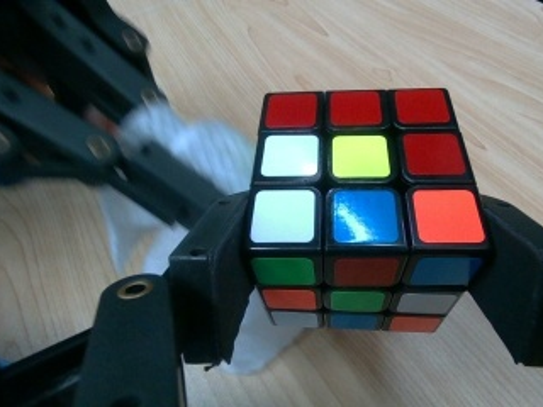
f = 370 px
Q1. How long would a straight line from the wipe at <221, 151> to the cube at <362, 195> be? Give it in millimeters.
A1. about 54 millimeters

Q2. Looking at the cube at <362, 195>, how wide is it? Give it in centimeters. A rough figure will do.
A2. about 5 centimeters

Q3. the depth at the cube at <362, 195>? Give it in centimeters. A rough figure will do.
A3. about 8 centimeters

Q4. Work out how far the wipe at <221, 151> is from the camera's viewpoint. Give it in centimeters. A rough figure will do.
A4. about 11 centimeters

